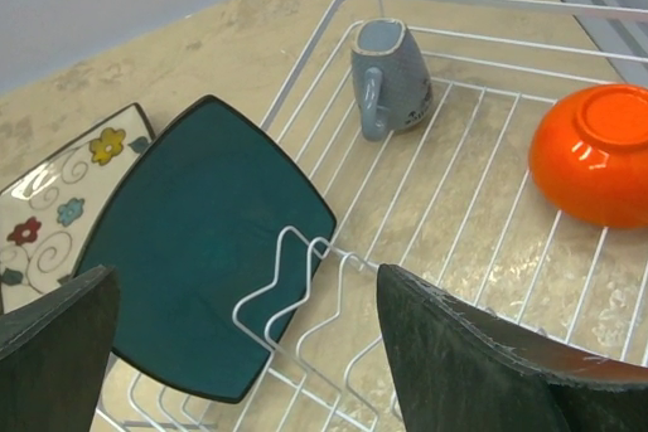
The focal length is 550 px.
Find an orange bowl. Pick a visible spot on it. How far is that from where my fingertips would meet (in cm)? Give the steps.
Where the fingertips would meet: at (243, 272), depth ≈ 14.6 cm
Orange bowl: at (614, 155), depth ≈ 35.7 cm
Forward = object depth − fingertip depth = 35.7 − 14.6 = 21.1 cm
Right of the fingertips ≈ 24.1 cm
Down from the fingertips ≈ -2.4 cm
Straight-line distance = √(forward² + right² + down²) = √(21.1² + 24.1² + (-2.4)²) = 32.1 cm
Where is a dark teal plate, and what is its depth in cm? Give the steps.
Pixel: (207, 199)
Edges: (139, 370), (264, 132)
Size in the image = √((264 − 139)² + (370 − 132)²) = 269 px
Physical size ≈ 18.5 cm
Depth = focal length × physical size / size in the image = 550 × 18.5 / 269 = 37.8 cm
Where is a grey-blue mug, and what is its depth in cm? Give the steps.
Pixel: (392, 79)
Edges: (378, 19), (401, 130)
Size in the image = √((401 − 378)² + (130 − 19)²) = 113 px
Physical size ≈ 10.1 cm
Depth = focal length × physical size / size in the image = 550 × 10.1 / 113 = 49.2 cm
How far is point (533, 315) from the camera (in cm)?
39.2
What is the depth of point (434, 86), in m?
0.537
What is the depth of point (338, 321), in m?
0.443
